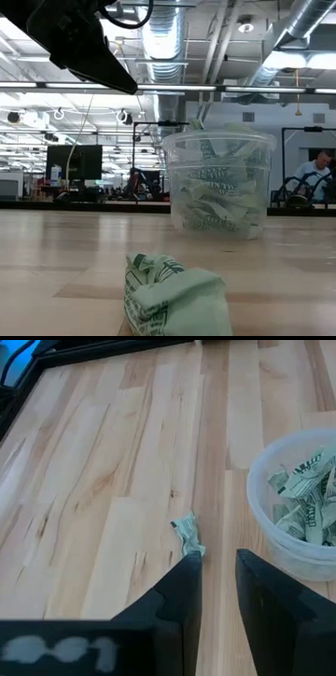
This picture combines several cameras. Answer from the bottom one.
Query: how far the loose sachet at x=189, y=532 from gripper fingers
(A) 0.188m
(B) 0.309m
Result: A
